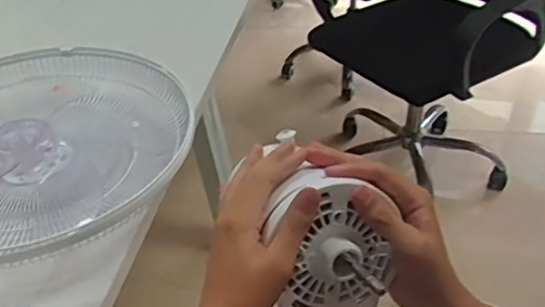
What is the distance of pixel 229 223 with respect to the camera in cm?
43.3

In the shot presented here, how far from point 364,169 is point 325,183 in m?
0.04

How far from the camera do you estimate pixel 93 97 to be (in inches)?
36.56

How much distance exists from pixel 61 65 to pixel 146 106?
0.18m

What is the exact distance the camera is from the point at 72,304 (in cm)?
62.8

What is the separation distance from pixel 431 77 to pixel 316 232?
1141 millimetres

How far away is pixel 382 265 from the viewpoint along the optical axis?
0.48m

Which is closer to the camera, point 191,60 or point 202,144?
point 202,144

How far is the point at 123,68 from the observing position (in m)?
0.93

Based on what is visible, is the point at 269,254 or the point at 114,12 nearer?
the point at 269,254

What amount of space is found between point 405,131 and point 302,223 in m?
1.63

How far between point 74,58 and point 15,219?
0.34 metres

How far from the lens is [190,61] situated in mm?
2042

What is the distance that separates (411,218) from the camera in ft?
1.53

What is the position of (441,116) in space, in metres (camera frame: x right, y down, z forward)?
(0.586, -0.129, 2.134)

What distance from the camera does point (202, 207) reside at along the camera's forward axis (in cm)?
181.9

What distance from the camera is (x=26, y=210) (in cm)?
70.7

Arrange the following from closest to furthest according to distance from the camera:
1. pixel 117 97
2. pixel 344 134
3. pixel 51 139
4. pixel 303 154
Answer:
pixel 303 154 → pixel 51 139 → pixel 117 97 → pixel 344 134

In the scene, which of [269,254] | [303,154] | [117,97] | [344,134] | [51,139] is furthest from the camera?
[344,134]

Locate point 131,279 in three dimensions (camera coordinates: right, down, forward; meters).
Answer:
(-0.395, 0.354, 1.613)

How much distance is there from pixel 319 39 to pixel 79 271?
4.228 ft

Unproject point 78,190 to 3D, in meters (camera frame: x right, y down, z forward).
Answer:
(-0.242, 0.047, 0.716)

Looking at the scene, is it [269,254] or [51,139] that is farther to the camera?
[51,139]
